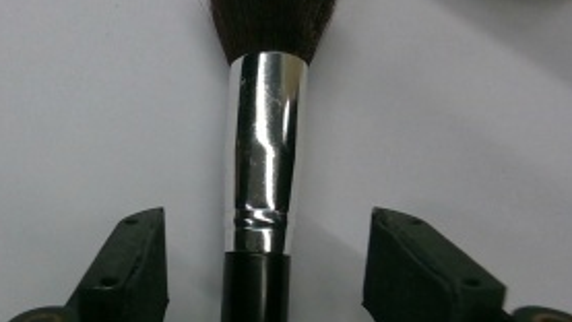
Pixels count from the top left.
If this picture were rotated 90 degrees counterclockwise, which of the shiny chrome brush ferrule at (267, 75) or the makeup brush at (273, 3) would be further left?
the makeup brush
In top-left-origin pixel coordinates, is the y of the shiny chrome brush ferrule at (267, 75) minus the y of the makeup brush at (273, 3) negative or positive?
positive
